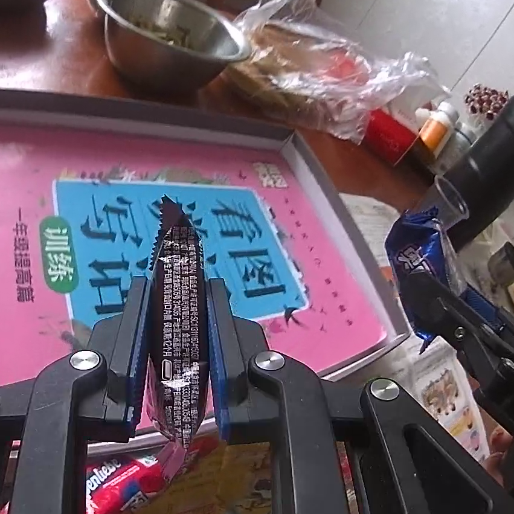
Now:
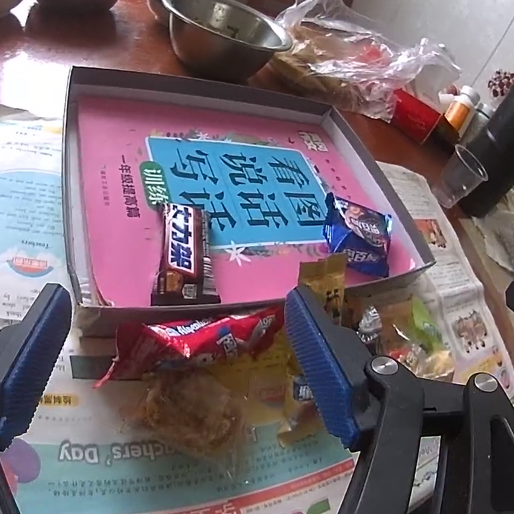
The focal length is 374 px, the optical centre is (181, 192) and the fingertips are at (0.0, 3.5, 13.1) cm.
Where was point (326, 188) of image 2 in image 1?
[283, 239]
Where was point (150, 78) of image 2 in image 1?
[66, 99]
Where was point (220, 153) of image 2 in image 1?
[149, 200]
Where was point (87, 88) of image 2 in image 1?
out of view
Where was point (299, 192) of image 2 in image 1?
[248, 249]
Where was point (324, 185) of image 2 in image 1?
[280, 235]
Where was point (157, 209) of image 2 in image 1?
[57, 289]
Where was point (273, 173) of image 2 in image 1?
[216, 225]
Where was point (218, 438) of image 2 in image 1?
out of view
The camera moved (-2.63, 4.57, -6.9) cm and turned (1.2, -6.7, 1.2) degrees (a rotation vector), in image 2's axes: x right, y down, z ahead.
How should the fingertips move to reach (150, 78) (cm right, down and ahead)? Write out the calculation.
Same point in image 1: (66, 99)
Lens distortion: too large to triangulate
Depth by eye ≈ 33.6 cm
Right of the camera ≈ -2.9 cm
Down from the camera ≈ -10.7 cm
From the fingertips = (right, down, depth) - fingertips = (-2.9, -10.7, 33.6) - (0.0, 3.5, 13.1) = (-2.9, -14.2, 20.5) cm
Between the fingers? no
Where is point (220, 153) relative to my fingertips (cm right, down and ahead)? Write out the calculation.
Same point in image 1: (149, 200)
Lens distortion: small
Without the rotation = (149, 200) rotated by (-1.2, 6.7, -1.2) degrees = (193, 208)
Disparity in y = 208 - 153 = 55 px
Pixels from centre = 208 - 192 = 16 px
Depth = (focal length × move down - pixels from centre × move ahead) / disparity = (374 × 4.57 - 16 × (-6.9)) / 55 = (1709.18 - (-110.4)) / 55 = 1819.58 / 55 = 33.1 cm
Right of the camera = (x - centre x) × depth / focal length = (220 - 181) × 33.1 / 374 = 3.5 cm
Down from the camera = (y - centre y) × depth / focal length = (153 - 192) × 33.1 / 374 = -3.5 cm
From the fingertips = (right, down, depth) - fingertips = (3.5, -3.5, 33.1) - (0.0, 3.5, 13.1) = (3.5, -7.0, 20.0) cm
Between the fingers? no
